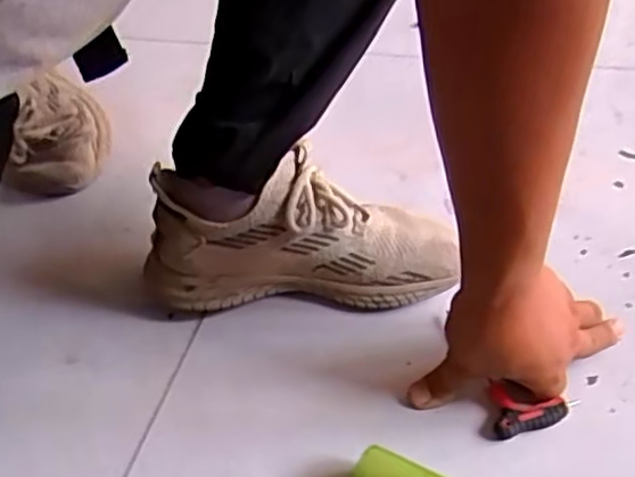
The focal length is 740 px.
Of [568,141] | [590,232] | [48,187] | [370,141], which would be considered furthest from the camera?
[370,141]

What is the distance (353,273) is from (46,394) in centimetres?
27.4

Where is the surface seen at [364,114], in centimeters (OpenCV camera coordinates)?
(5.9, -15.2, 93.3)

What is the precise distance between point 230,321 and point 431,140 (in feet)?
1.174

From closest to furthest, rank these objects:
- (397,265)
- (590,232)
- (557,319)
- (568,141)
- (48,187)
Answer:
(568,141), (557,319), (397,265), (590,232), (48,187)

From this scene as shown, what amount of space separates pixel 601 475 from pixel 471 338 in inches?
5.56

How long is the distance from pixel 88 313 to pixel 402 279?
0.965ft

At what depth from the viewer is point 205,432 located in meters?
0.574

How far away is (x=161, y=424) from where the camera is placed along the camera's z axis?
1.915 feet

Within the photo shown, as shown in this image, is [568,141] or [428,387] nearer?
[568,141]

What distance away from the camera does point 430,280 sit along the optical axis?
638 millimetres

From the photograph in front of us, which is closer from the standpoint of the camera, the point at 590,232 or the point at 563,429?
the point at 563,429

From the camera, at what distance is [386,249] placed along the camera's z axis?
24.87 inches

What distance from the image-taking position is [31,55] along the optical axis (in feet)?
1.137

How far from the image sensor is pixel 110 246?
84.7 centimetres

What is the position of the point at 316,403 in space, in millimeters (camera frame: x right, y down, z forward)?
(0, 135, 596)

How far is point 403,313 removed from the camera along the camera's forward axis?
2.136 ft

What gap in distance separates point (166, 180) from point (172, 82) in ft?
1.313

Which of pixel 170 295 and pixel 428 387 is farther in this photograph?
pixel 170 295

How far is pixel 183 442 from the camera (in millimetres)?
566

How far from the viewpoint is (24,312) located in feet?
2.208

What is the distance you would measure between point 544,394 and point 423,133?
42.1 cm

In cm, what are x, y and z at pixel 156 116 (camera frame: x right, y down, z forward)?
(-20.2, -15.1, 95.0)
